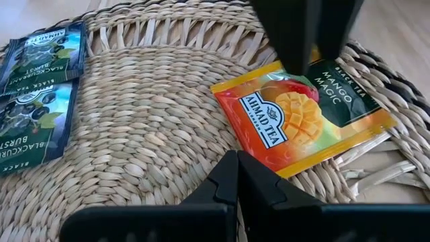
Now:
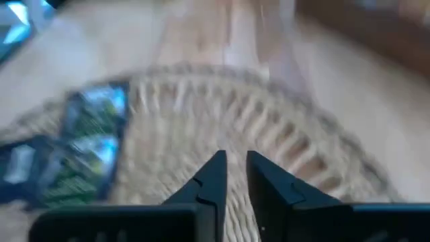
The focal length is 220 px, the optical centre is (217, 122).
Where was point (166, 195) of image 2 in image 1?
[138, 146]
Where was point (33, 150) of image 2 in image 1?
out of view
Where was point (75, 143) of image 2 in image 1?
[18, 98]
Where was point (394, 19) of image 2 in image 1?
out of view
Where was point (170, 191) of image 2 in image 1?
[143, 141]
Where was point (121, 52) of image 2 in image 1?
out of view
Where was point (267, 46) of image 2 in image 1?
out of view
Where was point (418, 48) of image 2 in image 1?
out of view
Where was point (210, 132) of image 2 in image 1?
[190, 66]
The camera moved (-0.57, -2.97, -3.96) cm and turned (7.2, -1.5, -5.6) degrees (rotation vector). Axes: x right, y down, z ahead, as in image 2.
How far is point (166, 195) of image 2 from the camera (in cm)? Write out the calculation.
In image 1: (138, 146)
Lens distortion: small
Without the rotation = (138, 146) rotated by (-7.2, 1.5, 5.6) degrees = (140, 166)
Shift in y = 166 − 195 = -29 px
Pixels from centre = 166 − 122 = 44 px
Depth = (focal length × move down − pixels from centre × move ahead) ÷ shift = (220 × (-2.97) − 44 × (-3.96)) ÷ (-29) = (-653.4 − (-174.24)) ÷ (-29) = -479.16 ÷ (-29) = 16.5 cm
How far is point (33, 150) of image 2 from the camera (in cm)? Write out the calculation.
In image 1: out of view, so can't triangulate
Depth ≈ 19.9 cm
